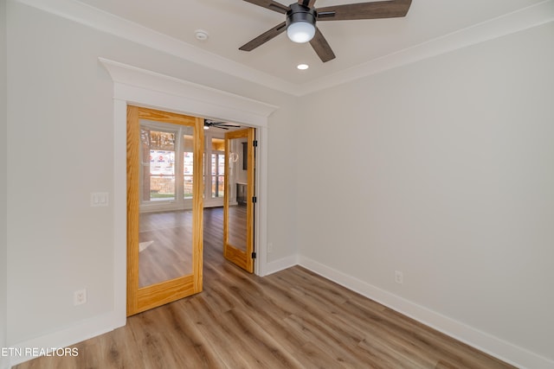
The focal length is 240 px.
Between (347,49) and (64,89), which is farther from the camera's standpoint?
(347,49)

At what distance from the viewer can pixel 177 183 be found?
279 centimetres

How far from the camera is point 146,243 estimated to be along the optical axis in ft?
8.41

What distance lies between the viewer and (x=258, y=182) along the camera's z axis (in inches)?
134

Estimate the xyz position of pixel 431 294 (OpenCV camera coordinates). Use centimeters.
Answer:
(158, 113, 241)

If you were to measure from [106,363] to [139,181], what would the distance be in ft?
5.08

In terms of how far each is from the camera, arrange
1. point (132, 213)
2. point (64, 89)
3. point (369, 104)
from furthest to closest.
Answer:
point (369, 104), point (132, 213), point (64, 89)

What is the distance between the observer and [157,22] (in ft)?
7.08

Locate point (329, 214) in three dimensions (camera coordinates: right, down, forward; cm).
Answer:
(75, 44, 338)

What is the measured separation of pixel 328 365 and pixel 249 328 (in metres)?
0.80

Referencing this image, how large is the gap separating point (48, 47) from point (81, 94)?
1.24 feet

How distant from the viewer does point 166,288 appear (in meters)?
2.67

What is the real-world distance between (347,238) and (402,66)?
2.15m

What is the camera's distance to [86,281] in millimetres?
2086

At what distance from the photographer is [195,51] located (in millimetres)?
2586

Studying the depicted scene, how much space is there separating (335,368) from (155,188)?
2410 millimetres

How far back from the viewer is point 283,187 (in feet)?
12.0

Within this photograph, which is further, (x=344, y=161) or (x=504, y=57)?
(x=344, y=161)

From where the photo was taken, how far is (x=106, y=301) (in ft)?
7.20

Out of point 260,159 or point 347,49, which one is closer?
point 347,49

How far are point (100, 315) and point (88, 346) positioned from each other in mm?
238

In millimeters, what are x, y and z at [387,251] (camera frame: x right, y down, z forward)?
(1294, 782, 2760)

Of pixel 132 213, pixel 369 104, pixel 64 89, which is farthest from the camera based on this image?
pixel 369 104
